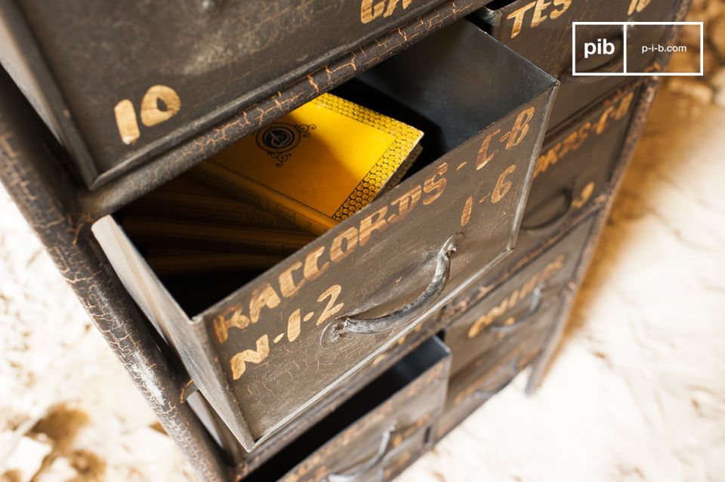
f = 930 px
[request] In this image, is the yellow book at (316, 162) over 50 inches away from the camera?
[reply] no
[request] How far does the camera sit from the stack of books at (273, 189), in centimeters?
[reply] Close to 60.5 centimeters.
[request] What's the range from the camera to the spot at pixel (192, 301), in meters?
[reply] The spot at pixel (192, 301) sits about 0.617 meters away.
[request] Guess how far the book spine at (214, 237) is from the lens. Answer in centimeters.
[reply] About 60.9 centimeters from the camera.
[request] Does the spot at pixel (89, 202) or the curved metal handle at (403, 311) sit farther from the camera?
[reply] My answer is the curved metal handle at (403, 311).
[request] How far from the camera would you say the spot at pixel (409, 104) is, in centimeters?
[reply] Roughly 68.7 centimeters.
